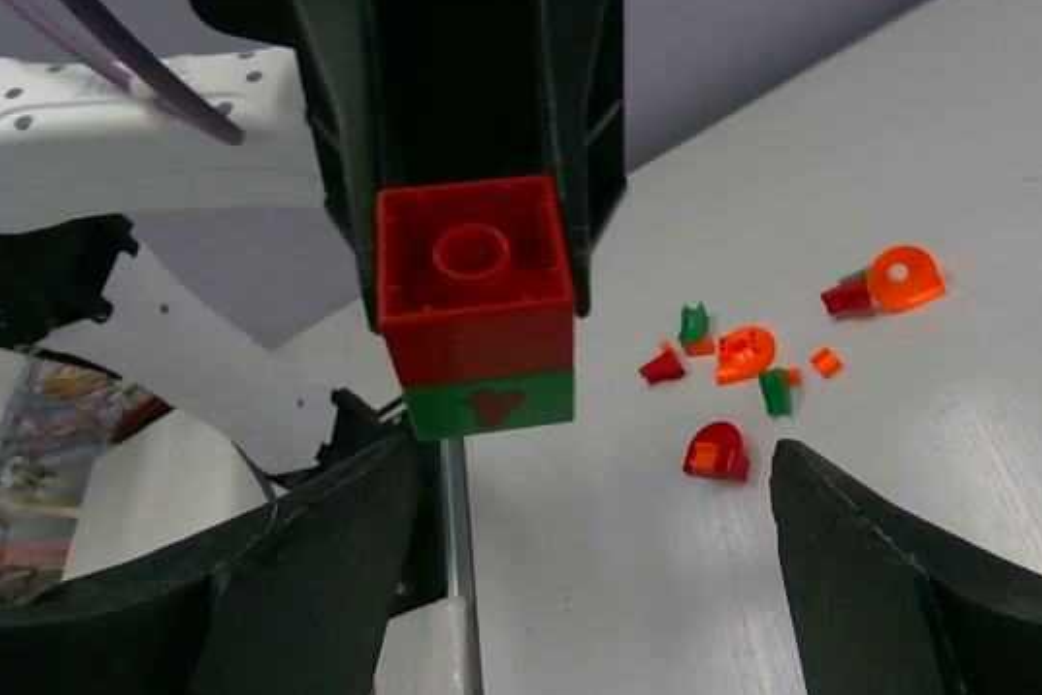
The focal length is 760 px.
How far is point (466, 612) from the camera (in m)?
0.60
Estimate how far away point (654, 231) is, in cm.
71.0
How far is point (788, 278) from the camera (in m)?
0.61
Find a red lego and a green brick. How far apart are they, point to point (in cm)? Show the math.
Red lego: pixel (476, 286), depth ≈ 13.1 cm
Green brick: pixel (484, 406), depth ≈ 14.6 cm
Offset across the image ≈ 2.2 cm
Depth offset = 14.6 − 13.1 = 1.5 cm
Distance = √(offset across the image² + depth offset²) = √(2.2² + 1.5²) = 2.7 cm
